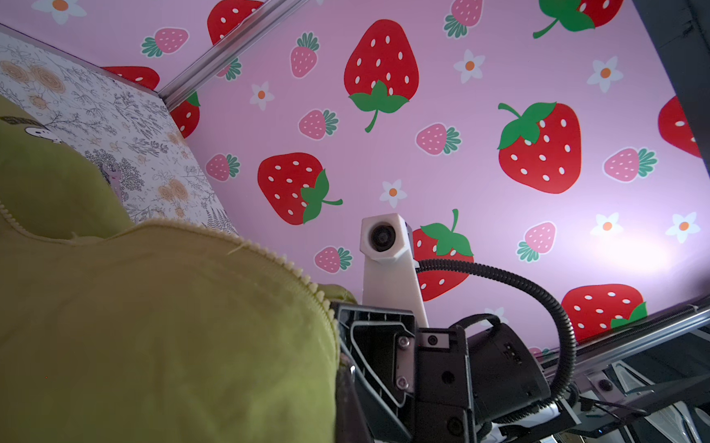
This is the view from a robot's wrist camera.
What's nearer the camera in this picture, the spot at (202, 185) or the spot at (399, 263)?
the spot at (399, 263)

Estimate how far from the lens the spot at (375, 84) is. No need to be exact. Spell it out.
six hundred fifty-one millimetres

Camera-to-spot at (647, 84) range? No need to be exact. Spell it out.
six hundred nine millimetres

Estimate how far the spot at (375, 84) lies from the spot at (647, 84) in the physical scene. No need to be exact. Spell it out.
five hundred forty-four millimetres

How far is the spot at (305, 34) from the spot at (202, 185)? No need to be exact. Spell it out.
four hundred ten millimetres

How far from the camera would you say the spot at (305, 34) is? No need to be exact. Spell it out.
six hundred forty-nine millimetres

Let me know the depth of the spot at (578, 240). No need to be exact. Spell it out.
six hundred sixty-four millimetres

